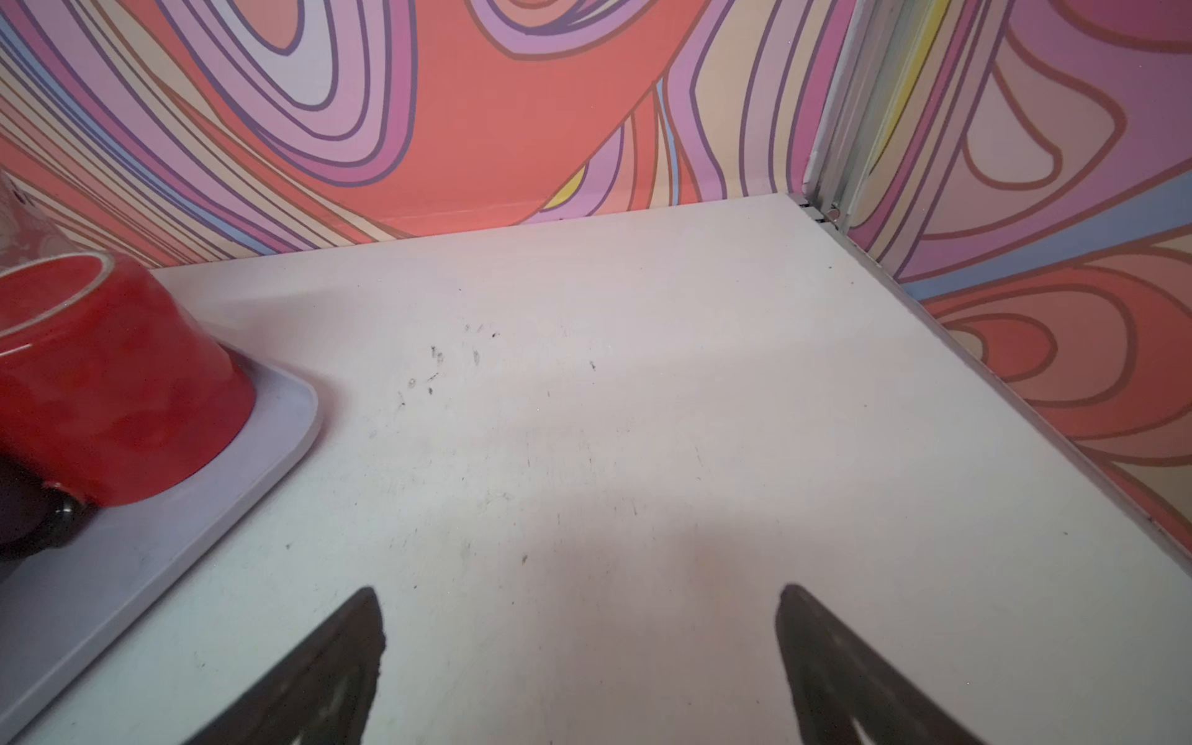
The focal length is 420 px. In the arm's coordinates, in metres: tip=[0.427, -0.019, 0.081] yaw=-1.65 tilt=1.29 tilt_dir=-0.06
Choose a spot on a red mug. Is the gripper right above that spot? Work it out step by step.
Red mug: pixel (126, 397)
Spot straight below the gripper: (583, 689)
Error right in the picture ~ -0.193 m
Error up in the picture ~ 0.093 m
Picture right, in the arm's axes = (cos(yaw), sin(yaw)) = (cos(-1.65), sin(-1.65)) = (-0.079, -0.997)
Picture up, in the arm's axes = (-sin(yaw), cos(yaw)) = (0.997, -0.079)
Move = error right * picture right + error up * picture up = -0.193 * (-0.079, -0.997) + 0.093 * (0.997, -0.079) = (0.108, 0.185) m
Target = tip + move = (0.427, -0.019) + (0.108, 0.185) = (0.535, 0.166) m
Length of the move = sqrt(0.108**2 + 0.185**2) = 0.214 m
Lined up (within 0.02 m)? 0.214 >= 0.02, so no
